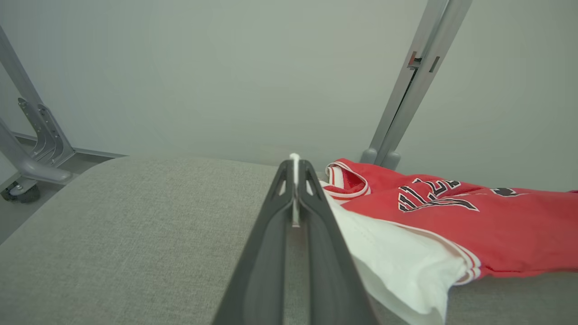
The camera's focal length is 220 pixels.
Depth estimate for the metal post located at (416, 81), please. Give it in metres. 0.49
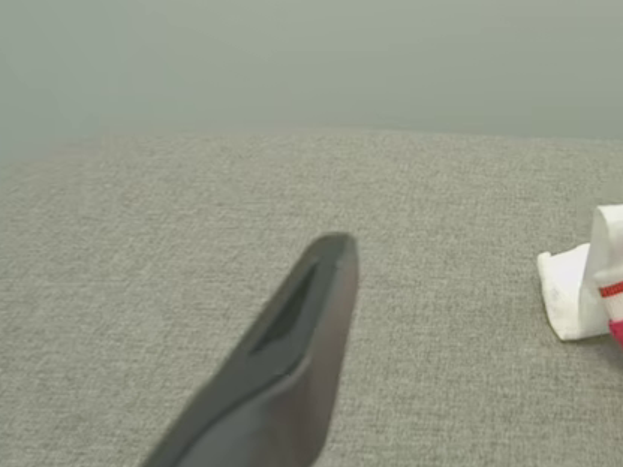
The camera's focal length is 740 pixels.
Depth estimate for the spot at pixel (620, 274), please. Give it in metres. 0.21
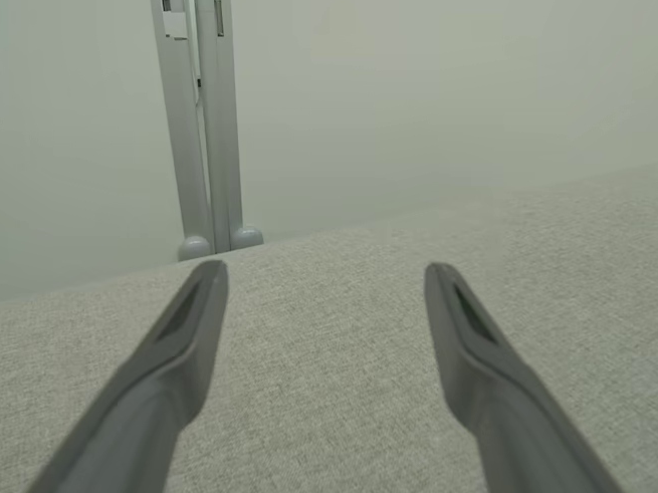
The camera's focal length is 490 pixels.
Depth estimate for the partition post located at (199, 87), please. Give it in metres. 0.53
